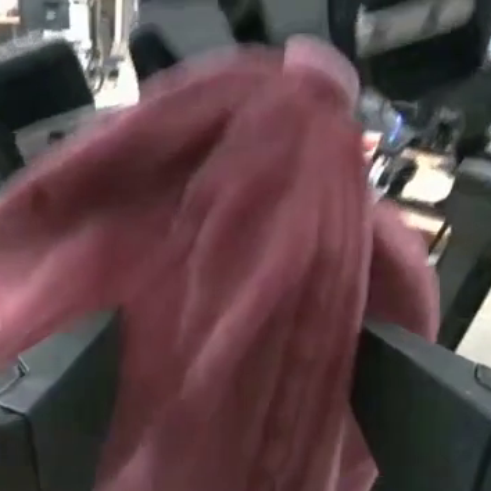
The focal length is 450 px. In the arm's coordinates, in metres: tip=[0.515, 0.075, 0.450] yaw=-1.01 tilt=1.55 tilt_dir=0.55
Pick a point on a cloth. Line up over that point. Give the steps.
Cloth: pixel (194, 217)
Spot straight below the gripper: (228, 331)
Offset right in the image ≈ -0.013 m
Offset up in the image ≈ -0.004 m
Image right, in the arm's axes = (cos(yaw), sin(yaw)) = (cos(-1.01), sin(-1.01)) = (0.532, -0.847)
Image up, in the arm's axes = (-sin(yaw), cos(yaw)) = (0.847, 0.532)
Move = offset right × image right + offset up × image up = -0.013 × (0.532, -0.847) + (-0.004) × (0.847, 0.532) = (-0.010, 0.009) m
New position = tip + move = (0.515, 0.075) + (-0.010, 0.009) = (0.505, 0.084) m
Distance to move = √((-0.010)² + 0.009²) = 0.013 m
Already lined up (within 0.02 m)? 0.013 < 0.02, so yes
